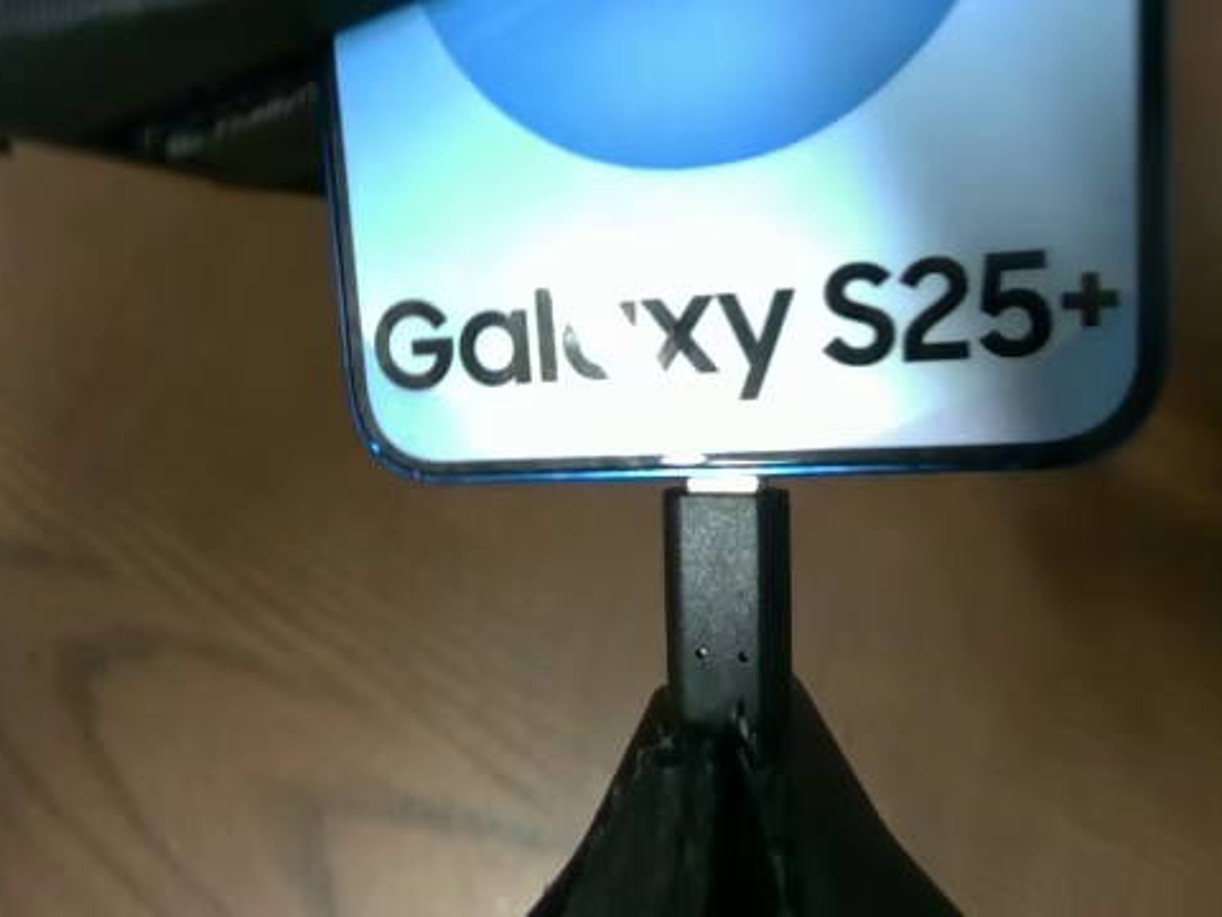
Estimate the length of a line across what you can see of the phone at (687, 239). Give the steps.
Physical size ≈ 7.4 cm
Endpoints: (337, 239), (1164, 239)
Size in the image = 1164 - 337 = 827 px
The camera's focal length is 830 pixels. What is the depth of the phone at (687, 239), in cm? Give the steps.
Depth = focal length * physical size / size in the image = 830 * 7.4 / 827 = 7.4 cm
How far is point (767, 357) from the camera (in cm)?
7.3
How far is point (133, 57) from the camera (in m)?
0.069
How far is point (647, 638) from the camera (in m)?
0.281
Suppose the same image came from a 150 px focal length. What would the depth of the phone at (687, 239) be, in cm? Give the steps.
Depth = focal length * physical size / size in the image = 150 * 7.4 / 827 = 1.3 cm
